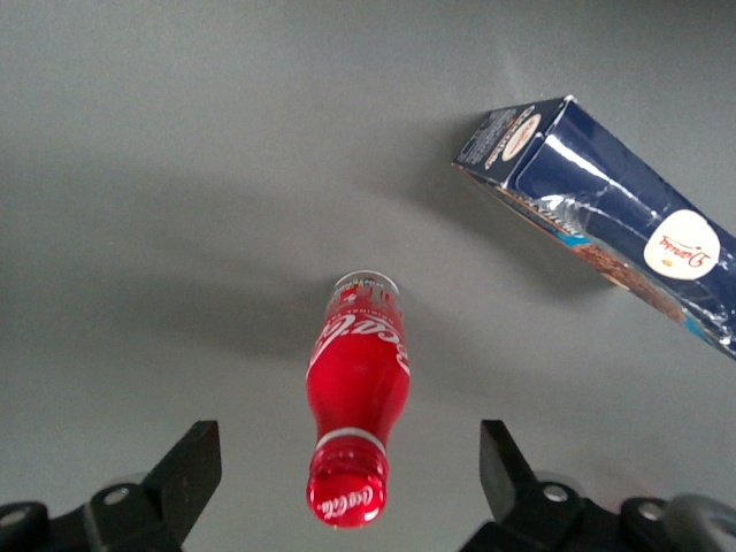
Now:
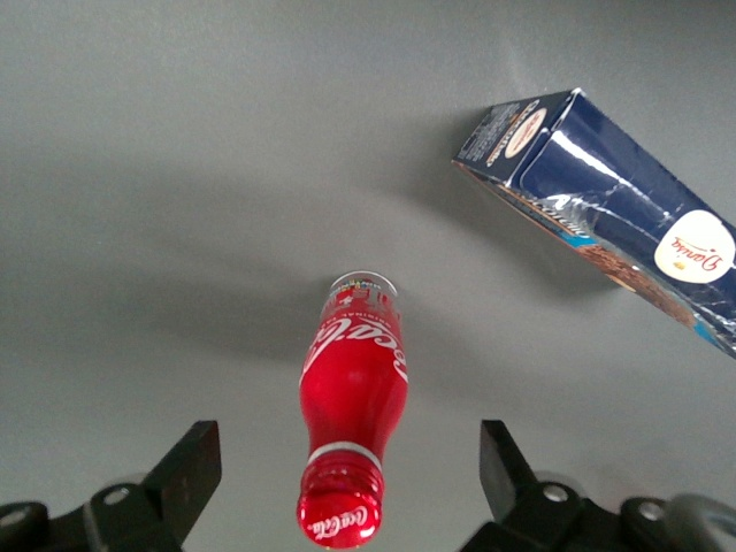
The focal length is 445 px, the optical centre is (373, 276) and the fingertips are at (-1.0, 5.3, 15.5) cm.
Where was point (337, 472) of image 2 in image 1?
[344, 455]
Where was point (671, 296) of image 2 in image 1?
[661, 292]
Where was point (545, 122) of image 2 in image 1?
[539, 127]
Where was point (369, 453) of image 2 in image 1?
[374, 439]
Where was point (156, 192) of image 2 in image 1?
[166, 194]
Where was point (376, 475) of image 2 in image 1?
[381, 459]
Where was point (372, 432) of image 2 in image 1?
[376, 420]
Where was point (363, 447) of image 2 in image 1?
[369, 433]
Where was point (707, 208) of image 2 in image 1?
[693, 208]
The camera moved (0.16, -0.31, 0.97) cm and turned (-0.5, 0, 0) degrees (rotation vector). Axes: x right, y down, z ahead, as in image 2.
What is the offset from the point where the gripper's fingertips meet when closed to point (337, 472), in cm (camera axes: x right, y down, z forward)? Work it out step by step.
Match in image 1: (344, 455)
Lens distortion: small
Without the rotation = (344, 455) rotated by (0.5, 0, 0) degrees = (344, 451)
Parallax in y = 451 - 472 = -21 px
Pixels from centre = 451 - 276 = 175 px
Depth = (focal length · move down - pixels from centre · move ahead) / parallax = (445 · (-0.31) - 175 · 0.97) / (-21) = (-137.95 - 169.75) / (-21) = -307.7 / (-21) = 14.7 cm
Right of the camera = (x - centre x) · depth / focal length = (337 - 373) · 14.7 / 445 = -1.2 cm
Down from the camera = (y - centre y) · depth / focal length = (472 - 276) · 14.7 / 445 = 6.5 cm
Offset = (right, down, depth) - fingertips = (-1.2, 6.5, 14.7) - (-1.0, 5.3, 15.5) = (-0.2, 1.2, -0.8) cm
Would the fingertips close on that exact spot? maybe
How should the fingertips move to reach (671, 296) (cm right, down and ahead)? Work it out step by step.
Match in image 1: (661, 292)
Lens distortion: small
Without the rotation = (661, 292) rotated by (0.5, 0, 0) degrees = (661, 288)
Parallax in x = 661 - 671 = -10 px
Pixels from centre = 661 - 373 = 288 px
Depth = (focal length · move right - pixels from centre · move ahead) / parallax = (445 · 0.16 - 288 · 0.97) / (-10) = (71.2 - 279.36) / (-10) = -208.16 / (-10) = 20.8 cm
Right of the camera ≈ 14.1 cm
Down from the camera ≈ 0.9 cm
Offset = (right, down, depth) - fingertips = (14.1, 0.9, 20.8) - (-1.0, 5.3, 15.5) = (15.1, -4.4, 5.3) cm
Would the fingertips close on that exact spot? no
